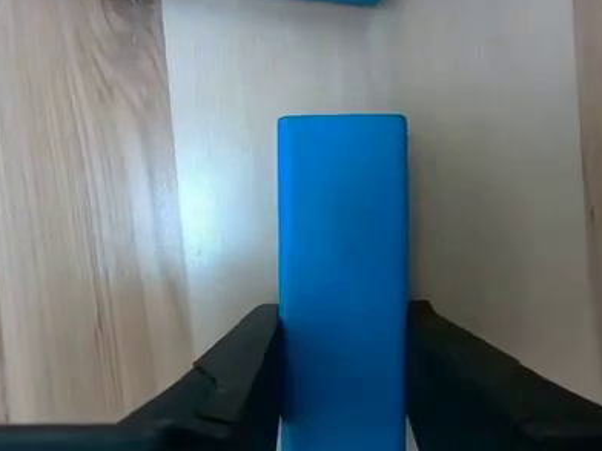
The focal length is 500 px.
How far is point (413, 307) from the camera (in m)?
0.099
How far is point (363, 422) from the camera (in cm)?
9.0
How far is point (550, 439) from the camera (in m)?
0.052
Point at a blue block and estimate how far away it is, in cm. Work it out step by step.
Position in the image: (341, 151)
Edge pixels: (280, 310), (406, 310)
Apparent span = 406 - 280 = 126 px
True span ~ 2.2 cm
Depth = focal length * true span / apparent span = 500 * 2.2 / 126 = 8.7 cm
